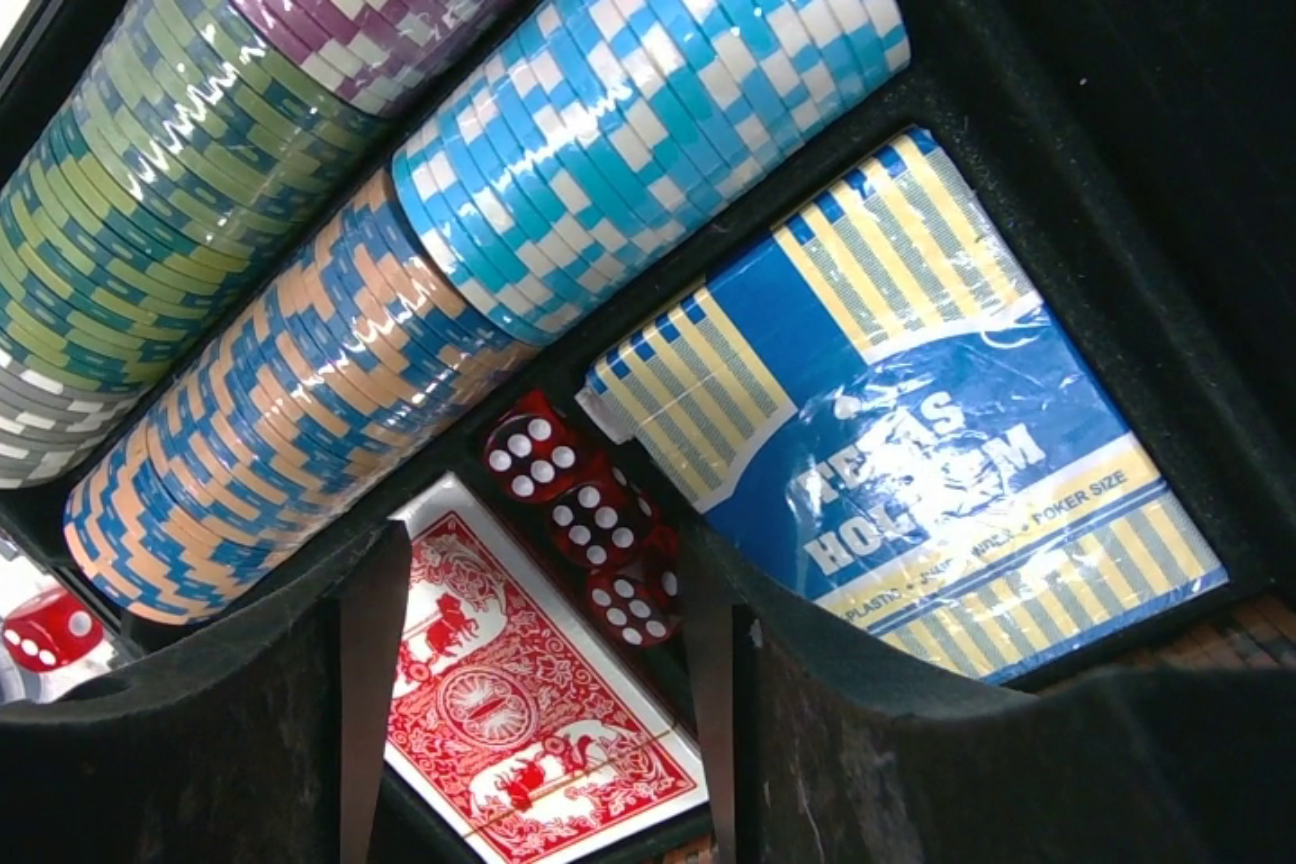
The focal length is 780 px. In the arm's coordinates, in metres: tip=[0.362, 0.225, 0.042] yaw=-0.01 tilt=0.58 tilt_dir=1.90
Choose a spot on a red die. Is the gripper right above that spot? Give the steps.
Red die: pixel (51, 630)
Going straight down, the gripper lands at: (546, 534)
Error right in the image ≈ -0.140 m
Error up in the image ≈ -0.047 m
Image right, in the arm's axes = (cos(yaw), sin(yaw)) = (cos(-0.01), sin(-0.01)) = (1.000, -0.010)
Image up, in the arm's axes = (-sin(yaw), cos(yaw)) = (0.010, 1.000)
Move = error right * image right + error up * image up = -0.140 * (1.000, -0.010) + (-0.047) * (0.010, 1.000) = (-0.140, -0.046) m
Goal = tip + move = (0.362, 0.225) + (-0.140, -0.046) = (0.222, 0.179) m
Length of the move = sqrt((-0.140)^2 + (-0.046)^2) = 0.147 m
Lined up (within 0.02 m)? 0.147 >= 0.02, so no
